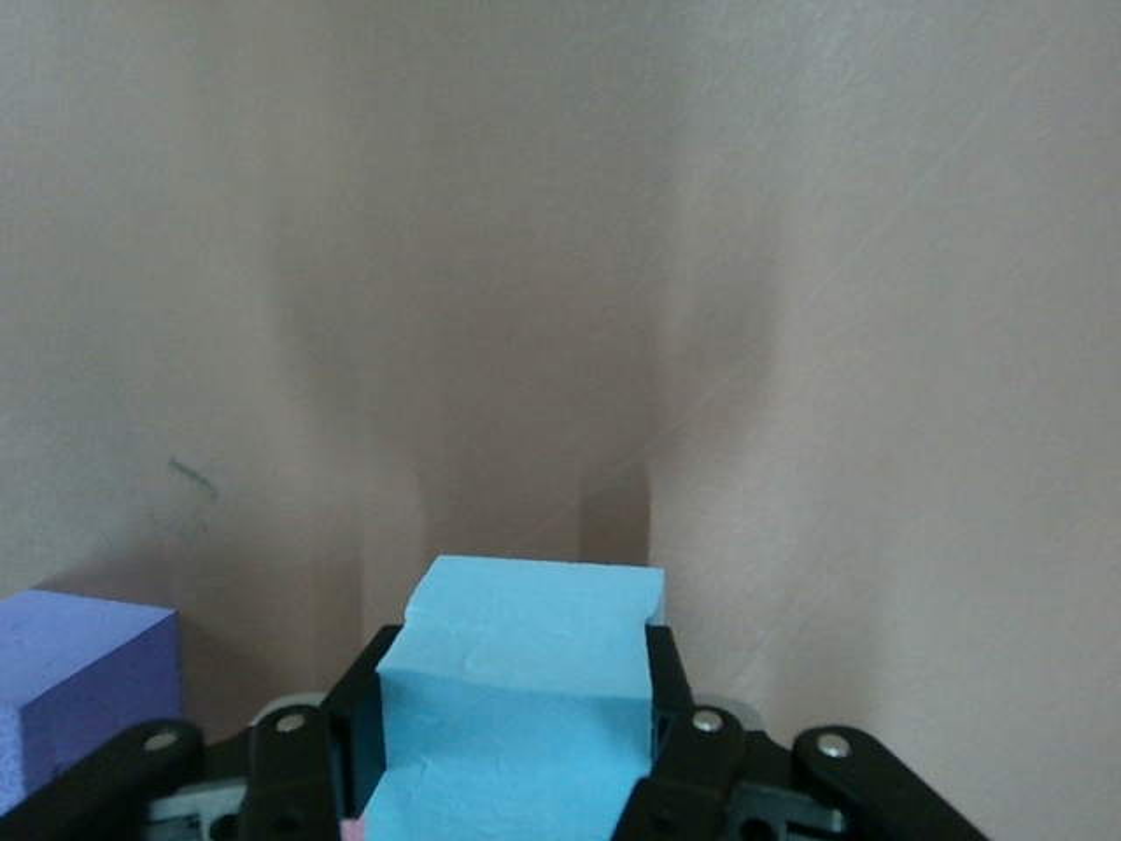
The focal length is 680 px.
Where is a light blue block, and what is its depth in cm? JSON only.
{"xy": [515, 670], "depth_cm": 13.1}
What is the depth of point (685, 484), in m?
0.201
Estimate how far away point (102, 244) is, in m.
0.213
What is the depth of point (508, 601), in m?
0.156
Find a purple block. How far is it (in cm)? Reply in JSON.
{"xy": [88, 664], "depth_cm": 20.1}
